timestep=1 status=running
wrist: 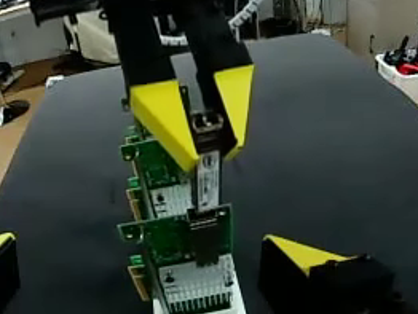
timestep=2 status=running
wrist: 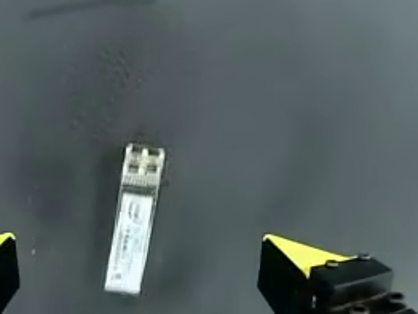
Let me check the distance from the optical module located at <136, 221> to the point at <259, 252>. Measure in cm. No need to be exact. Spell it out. Six centimetres
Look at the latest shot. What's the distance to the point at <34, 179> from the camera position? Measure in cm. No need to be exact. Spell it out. Twelve centimetres
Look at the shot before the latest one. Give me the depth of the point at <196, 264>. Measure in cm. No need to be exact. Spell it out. Twenty-one centimetres
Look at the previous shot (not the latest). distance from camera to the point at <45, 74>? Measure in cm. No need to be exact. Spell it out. Two hundred sixty-seven centimetres
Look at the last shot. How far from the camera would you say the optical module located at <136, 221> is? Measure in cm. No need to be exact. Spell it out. Twelve centimetres
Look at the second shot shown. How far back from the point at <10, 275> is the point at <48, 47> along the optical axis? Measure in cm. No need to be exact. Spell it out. Two centimetres
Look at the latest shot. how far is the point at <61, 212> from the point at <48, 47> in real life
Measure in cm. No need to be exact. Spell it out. Seven centimetres
